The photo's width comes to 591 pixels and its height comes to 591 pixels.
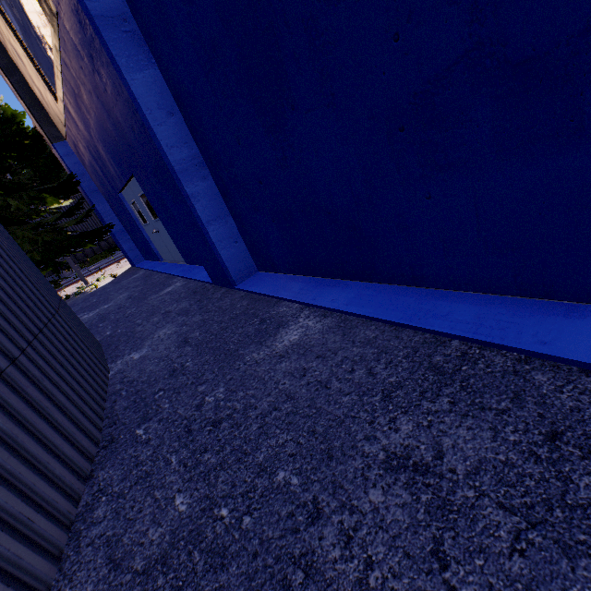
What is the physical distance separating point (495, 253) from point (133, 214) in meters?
10.6

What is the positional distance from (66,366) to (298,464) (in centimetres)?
255

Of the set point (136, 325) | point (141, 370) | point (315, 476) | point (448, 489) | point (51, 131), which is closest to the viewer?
point (448, 489)

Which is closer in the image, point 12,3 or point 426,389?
point 426,389

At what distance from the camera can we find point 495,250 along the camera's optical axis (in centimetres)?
200

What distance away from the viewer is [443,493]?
4.20 feet

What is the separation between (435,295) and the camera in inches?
96.7

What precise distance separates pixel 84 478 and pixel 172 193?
3.68m

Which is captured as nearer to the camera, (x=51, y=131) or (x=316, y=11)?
(x=316, y=11)

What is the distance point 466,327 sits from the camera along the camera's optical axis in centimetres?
201

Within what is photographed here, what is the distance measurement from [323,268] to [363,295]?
0.78 m

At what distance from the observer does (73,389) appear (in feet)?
8.89

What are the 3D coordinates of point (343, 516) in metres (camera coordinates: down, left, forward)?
(1.01, -0.22, 1.35)

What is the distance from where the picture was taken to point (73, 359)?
3084 millimetres

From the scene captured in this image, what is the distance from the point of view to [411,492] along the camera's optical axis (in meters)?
1.33

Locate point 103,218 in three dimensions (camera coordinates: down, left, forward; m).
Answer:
(-3.10, 7.70, 11.87)

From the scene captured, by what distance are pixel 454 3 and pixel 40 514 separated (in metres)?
3.63

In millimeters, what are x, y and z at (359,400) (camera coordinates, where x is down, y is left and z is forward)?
(670, -410, 1888)

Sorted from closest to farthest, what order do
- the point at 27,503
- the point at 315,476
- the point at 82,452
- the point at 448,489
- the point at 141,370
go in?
the point at 448,489 → the point at 315,476 → the point at 27,503 → the point at 82,452 → the point at 141,370

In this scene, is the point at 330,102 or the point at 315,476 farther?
the point at 330,102

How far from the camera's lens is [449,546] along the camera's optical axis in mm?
1126

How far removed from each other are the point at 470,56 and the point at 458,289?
151 centimetres

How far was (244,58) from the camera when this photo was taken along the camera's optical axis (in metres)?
2.66
